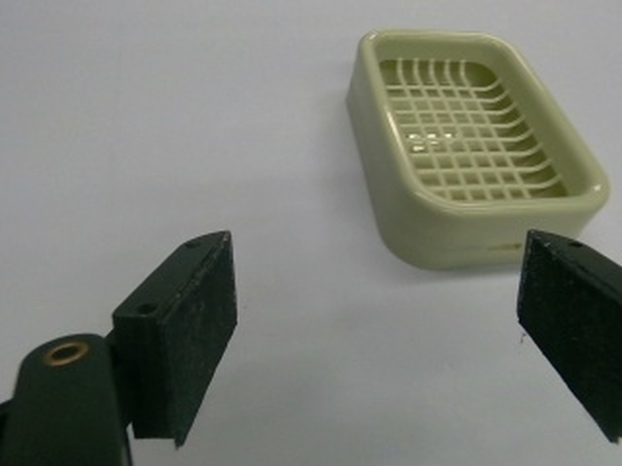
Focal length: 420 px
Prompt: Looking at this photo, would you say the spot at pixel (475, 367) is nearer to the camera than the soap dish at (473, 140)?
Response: Yep.

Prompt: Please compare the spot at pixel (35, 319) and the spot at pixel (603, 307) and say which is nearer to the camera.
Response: The spot at pixel (603, 307).

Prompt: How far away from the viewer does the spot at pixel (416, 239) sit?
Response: 6.2 in.

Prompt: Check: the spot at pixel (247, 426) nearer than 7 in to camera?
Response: Yep.

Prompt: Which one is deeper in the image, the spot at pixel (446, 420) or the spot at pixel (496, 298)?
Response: The spot at pixel (496, 298).

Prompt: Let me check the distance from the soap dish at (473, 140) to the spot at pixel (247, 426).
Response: 5.9 in.

